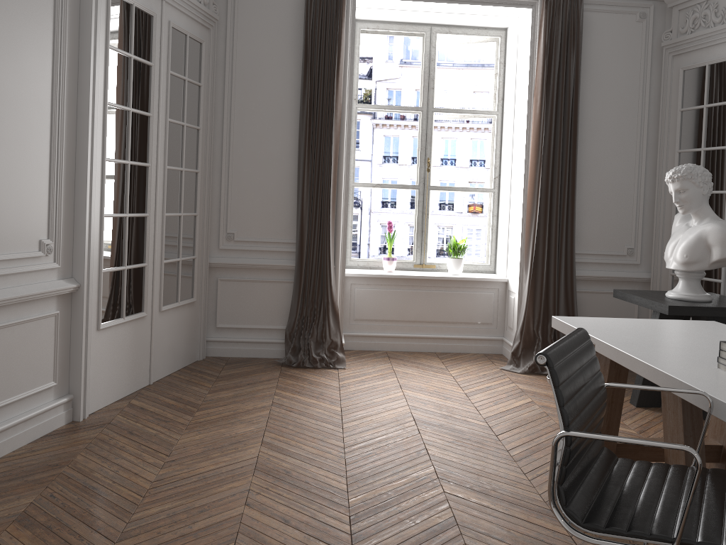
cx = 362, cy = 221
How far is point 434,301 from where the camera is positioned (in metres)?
5.64

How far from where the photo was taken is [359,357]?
5341 mm

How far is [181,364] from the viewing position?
475 cm

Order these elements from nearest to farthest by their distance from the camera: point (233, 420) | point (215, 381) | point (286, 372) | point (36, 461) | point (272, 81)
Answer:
point (36, 461) → point (233, 420) → point (215, 381) → point (286, 372) → point (272, 81)

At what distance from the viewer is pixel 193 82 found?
15.5 ft

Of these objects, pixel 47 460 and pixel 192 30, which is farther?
pixel 192 30

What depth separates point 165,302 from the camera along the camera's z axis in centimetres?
449

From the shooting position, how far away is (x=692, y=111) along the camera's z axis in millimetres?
4981

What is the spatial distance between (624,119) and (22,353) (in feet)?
15.6

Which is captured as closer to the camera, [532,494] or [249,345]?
[532,494]

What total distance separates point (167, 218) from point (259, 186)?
93 centimetres

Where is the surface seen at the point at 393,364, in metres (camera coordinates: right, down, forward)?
(0.25, 1.17, 5.15)

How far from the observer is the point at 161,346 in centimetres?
445

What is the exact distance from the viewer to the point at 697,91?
16.2ft

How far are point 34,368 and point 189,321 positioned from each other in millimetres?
1610

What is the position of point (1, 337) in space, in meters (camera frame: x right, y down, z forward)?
(-1.76, 0.56, 3.06)

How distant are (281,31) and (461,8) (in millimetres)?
1567

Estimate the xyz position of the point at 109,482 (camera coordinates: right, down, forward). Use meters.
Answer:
(-1.14, 1.18, 2.83)

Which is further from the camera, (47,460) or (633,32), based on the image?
(633,32)

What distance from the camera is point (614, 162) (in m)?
5.35

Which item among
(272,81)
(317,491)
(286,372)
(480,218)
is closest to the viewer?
(317,491)

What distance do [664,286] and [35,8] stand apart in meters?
4.90

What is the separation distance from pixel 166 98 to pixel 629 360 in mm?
3371
